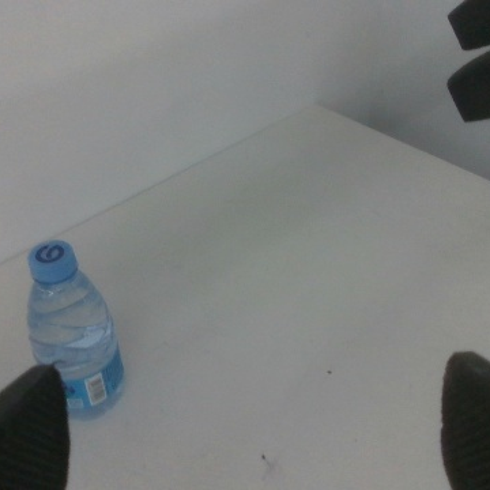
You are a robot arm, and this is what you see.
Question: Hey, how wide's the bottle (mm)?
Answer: 62 millimeters

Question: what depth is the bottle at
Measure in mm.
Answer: 456 millimeters

